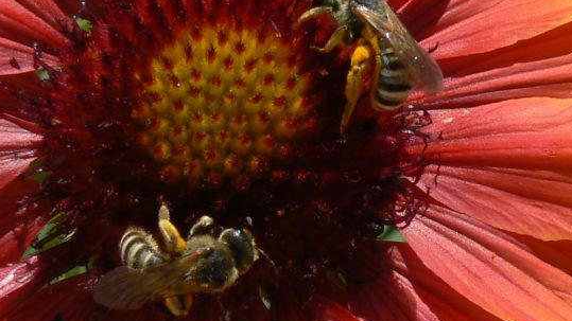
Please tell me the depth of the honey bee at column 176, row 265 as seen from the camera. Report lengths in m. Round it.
Approximately 0.15 m
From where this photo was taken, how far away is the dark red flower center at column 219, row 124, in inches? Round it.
Approximately 6 in
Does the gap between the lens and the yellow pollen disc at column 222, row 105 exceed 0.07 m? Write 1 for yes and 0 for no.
1
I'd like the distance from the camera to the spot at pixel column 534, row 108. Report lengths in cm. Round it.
Approximately 16 cm
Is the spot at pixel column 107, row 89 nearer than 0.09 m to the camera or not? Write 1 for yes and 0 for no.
0
